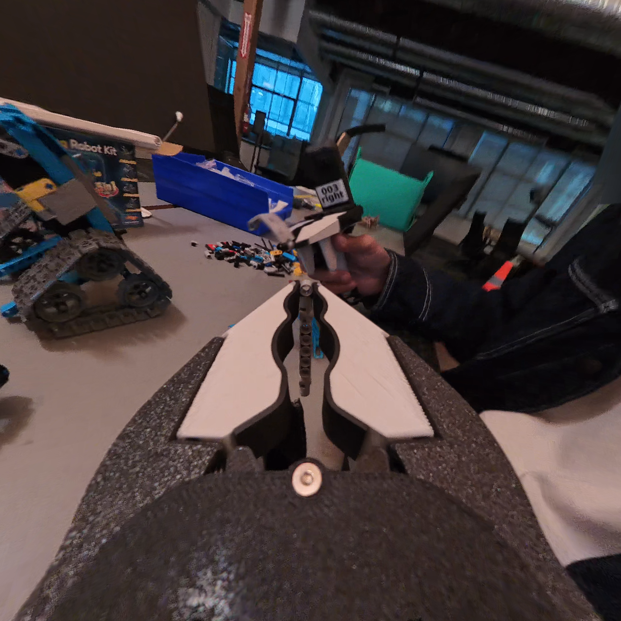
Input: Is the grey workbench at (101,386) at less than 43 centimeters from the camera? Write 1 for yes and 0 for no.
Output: 1
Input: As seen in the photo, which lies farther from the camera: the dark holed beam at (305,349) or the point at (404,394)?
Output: the dark holed beam at (305,349)
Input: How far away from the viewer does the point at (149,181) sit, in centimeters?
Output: 70.5 centimeters
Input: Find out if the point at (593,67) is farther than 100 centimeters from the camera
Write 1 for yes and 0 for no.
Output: 1
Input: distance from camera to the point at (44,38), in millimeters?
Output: 314 millimeters
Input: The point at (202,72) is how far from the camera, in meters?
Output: 0.507 meters
